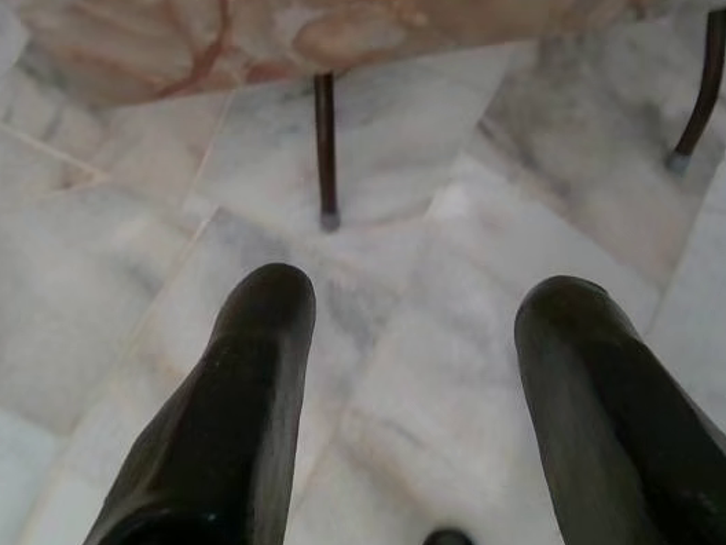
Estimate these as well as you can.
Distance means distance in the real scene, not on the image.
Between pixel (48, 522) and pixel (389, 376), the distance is 43.1 cm.
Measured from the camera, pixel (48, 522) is 65.1 cm away.
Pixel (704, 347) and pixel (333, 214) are 48.9 cm apart.
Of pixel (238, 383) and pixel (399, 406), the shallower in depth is pixel (238, 383).
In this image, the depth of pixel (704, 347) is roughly 67.7 cm.
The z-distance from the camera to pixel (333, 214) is 70.8 cm.
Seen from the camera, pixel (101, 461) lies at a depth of 66.6 cm.
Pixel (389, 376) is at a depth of 67.8 cm.
